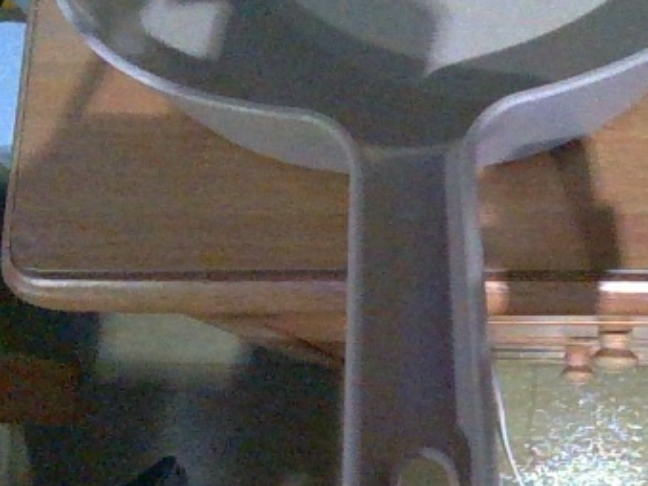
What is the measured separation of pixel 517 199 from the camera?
24.9 cm

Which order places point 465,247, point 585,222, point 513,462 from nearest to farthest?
1. point 465,247
2. point 585,222
3. point 513,462

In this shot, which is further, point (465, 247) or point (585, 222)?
point (585, 222)

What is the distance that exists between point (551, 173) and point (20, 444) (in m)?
0.687

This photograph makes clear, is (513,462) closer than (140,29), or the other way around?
(140,29)

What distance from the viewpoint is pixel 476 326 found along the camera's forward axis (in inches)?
6.24

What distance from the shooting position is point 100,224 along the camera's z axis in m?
0.269

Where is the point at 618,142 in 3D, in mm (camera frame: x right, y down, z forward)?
(98, -34, 249)

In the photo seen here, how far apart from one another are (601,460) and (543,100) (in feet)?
1.904

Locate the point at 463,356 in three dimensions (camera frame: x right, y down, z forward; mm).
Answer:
(29, 24, 157)

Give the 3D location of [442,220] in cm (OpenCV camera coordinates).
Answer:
(2.8, -0.5, 18.1)

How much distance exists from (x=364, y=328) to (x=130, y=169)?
0.449ft

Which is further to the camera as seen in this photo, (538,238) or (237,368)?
(237,368)

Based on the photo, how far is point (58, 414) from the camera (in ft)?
2.471

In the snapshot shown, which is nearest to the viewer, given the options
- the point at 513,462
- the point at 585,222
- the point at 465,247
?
the point at 465,247

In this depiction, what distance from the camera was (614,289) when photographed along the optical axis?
23.8 centimetres

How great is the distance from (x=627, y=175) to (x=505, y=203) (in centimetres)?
4.2

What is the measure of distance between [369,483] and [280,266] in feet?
0.383

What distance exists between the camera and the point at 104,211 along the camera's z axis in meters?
0.270

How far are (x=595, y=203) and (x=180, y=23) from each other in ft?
0.497

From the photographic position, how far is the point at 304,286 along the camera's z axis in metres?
0.253

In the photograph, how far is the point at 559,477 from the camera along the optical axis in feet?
2.215

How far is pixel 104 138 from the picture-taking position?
10.89 inches
